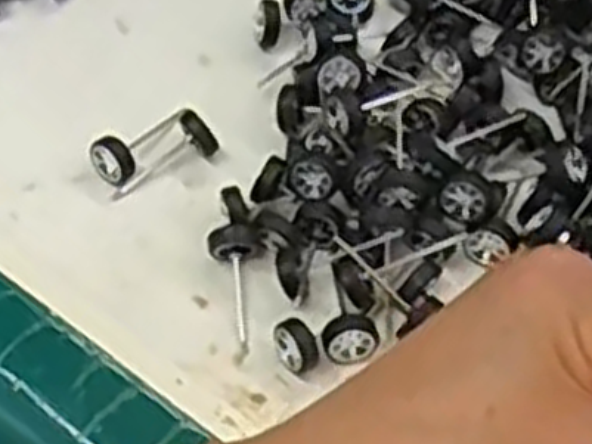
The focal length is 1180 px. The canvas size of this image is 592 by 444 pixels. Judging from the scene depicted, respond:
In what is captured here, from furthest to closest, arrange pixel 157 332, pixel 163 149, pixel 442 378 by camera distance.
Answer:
pixel 163 149 → pixel 157 332 → pixel 442 378

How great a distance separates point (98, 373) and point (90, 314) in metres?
0.026

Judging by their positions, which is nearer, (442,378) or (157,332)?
(442,378)

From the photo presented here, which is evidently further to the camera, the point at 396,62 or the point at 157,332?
the point at 396,62

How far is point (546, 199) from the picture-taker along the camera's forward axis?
1.468ft

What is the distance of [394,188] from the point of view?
1.442ft

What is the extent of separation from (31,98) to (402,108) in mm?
158

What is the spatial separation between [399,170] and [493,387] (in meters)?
0.178

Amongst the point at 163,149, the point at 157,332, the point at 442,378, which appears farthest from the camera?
the point at 163,149

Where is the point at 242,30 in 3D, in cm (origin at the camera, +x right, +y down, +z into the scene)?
(-2.3, -8.4, 52.0)

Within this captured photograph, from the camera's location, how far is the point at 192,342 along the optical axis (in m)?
0.434

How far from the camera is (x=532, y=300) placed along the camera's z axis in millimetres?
282

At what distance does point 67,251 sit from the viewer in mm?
461

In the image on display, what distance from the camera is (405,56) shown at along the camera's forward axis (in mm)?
490

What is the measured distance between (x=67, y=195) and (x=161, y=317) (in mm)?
74

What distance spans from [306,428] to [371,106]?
0.199 meters

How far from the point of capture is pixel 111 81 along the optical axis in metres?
0.503

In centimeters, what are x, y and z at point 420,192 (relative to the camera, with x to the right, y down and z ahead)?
(4.5, -1.1, 44.2)

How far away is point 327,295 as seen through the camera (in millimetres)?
446

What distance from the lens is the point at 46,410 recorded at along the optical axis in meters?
0.422

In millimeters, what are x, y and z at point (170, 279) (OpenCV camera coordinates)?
(-48, 22, 446)

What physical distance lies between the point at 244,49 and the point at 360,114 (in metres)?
0.077

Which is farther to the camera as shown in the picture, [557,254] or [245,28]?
[245,28]
